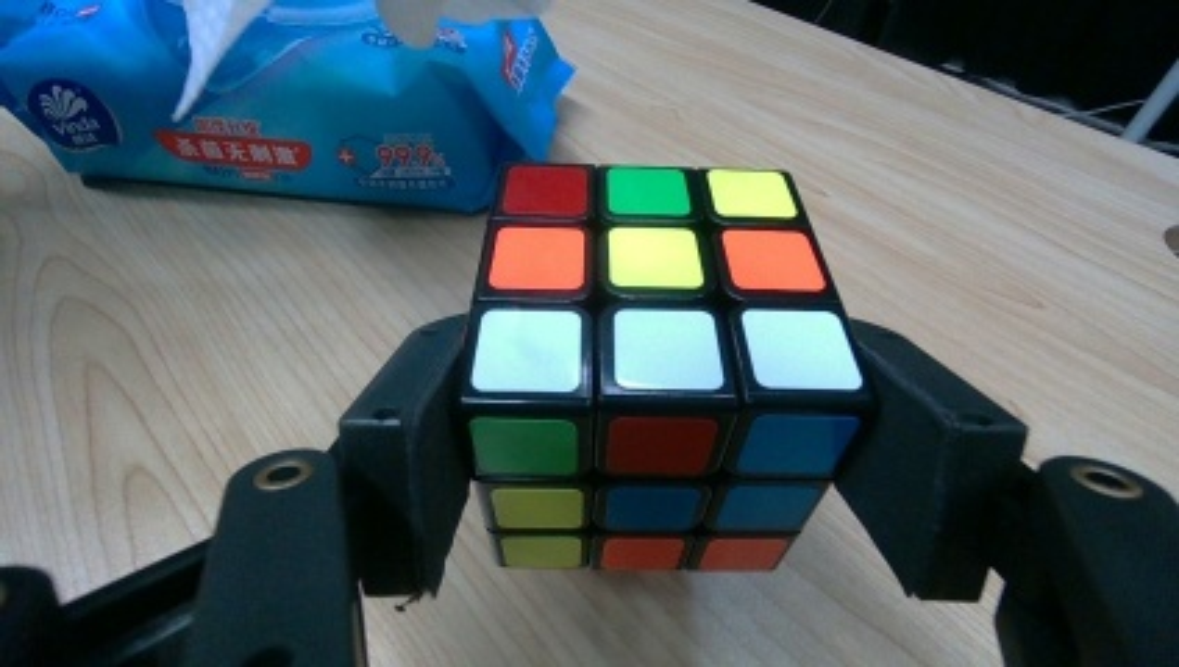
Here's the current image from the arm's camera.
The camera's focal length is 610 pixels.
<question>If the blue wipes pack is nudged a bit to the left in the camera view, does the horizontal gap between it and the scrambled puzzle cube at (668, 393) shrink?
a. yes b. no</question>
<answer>b</answer>
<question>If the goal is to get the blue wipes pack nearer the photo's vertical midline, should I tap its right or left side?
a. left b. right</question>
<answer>a</answer>
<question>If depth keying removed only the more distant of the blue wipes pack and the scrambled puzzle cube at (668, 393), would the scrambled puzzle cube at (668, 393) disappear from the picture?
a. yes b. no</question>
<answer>b</answer>
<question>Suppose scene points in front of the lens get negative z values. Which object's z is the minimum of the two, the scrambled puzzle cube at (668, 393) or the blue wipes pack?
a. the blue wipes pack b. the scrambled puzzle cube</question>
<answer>a</answer>
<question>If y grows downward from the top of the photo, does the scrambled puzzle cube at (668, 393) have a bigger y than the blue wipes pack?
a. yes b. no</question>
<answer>a</answer>
